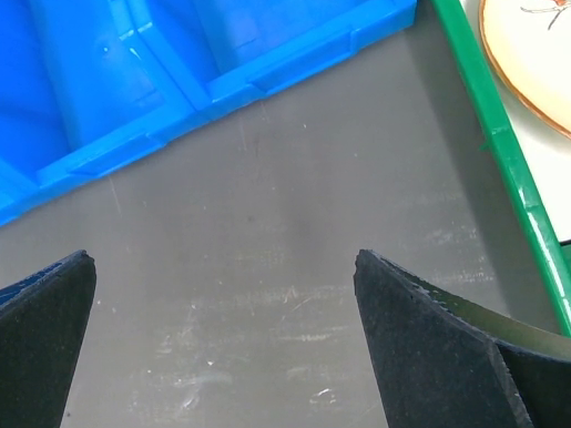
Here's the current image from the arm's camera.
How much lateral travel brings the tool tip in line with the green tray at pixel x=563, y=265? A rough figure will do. Right by 17 cm
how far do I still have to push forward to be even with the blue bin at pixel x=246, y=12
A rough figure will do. ~25 cm
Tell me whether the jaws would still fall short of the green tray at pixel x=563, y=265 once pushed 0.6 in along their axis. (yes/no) Yes
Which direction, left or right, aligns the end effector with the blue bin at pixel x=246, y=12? Right
